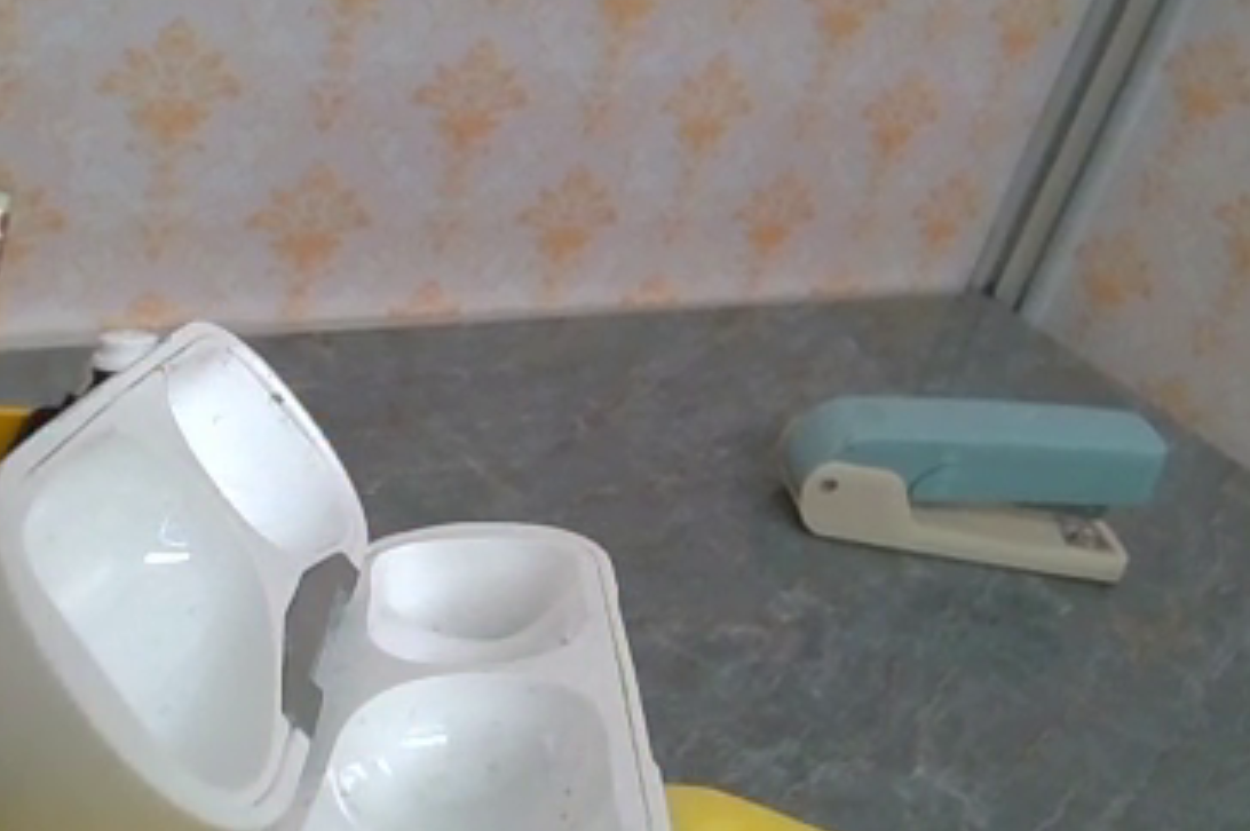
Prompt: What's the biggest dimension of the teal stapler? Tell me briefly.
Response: close to 151 mm

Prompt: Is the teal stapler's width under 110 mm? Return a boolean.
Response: True

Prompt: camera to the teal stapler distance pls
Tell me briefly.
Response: I'd say 542 mm.

